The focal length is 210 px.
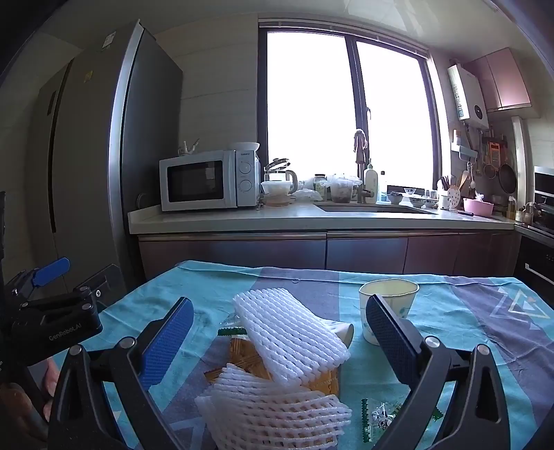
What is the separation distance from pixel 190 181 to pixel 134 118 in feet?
1.357

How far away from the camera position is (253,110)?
1138 millimetres

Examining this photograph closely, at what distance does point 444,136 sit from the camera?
1.202m

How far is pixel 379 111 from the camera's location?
1244 millimetres

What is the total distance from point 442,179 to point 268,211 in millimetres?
1385

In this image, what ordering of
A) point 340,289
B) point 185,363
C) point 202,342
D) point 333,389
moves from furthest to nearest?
point 340,289 > point 202,342 > point 185,363 > point 333,389

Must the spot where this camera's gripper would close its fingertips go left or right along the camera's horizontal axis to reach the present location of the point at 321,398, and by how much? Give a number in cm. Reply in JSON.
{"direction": "right", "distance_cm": 3.3}

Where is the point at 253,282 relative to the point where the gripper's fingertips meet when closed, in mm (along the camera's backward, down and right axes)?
(-307, 52, -53)

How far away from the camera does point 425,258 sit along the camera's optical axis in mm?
756

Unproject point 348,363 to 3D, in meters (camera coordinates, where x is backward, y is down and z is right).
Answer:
(-0.219, 0.150, 0.085)

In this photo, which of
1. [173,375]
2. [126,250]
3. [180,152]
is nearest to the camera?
[173,375]

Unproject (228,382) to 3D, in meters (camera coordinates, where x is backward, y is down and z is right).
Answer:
(-0.135, 0.111, -0.040)

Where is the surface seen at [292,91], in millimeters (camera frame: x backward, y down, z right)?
(-1207, -1022, 93)

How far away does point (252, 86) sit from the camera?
1.089 metres

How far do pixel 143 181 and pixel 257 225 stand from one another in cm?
59.9

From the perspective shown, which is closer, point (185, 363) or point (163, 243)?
point (185, 363)

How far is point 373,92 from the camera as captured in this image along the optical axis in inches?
47.20

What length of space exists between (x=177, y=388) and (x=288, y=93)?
157.2cm

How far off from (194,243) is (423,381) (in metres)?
0.769

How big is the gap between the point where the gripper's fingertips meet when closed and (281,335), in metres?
0.071

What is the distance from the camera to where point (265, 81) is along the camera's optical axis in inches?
45.87

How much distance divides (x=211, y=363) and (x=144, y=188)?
89.9 cm

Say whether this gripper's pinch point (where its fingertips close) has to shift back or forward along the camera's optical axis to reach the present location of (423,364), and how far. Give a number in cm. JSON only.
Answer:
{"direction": "back", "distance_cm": 7.5}

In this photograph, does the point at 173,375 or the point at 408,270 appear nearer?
the point at 173,375

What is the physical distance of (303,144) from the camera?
1.305m

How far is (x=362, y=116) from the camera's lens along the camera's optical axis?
1245mm

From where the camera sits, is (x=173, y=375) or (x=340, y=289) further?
(x=340, y=289)
